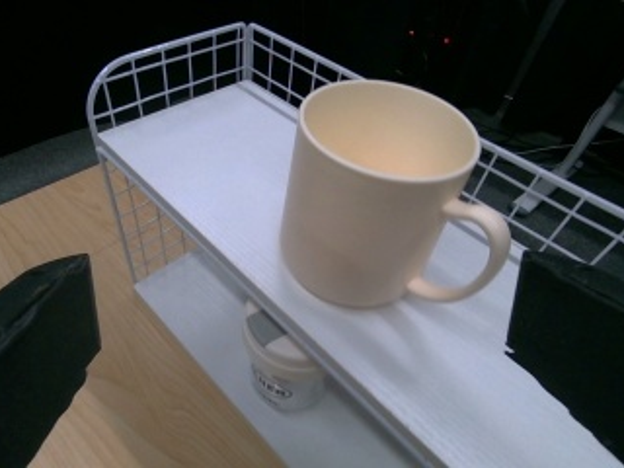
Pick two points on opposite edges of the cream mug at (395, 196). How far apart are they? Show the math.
Actual size ~ 10.9 cm
Opposite edges: (395, 84), (395, 299)
Size in pixels = 299 - 84 = 215 px
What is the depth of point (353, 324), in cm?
22.0
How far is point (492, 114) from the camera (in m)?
2.008
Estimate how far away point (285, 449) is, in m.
0.350
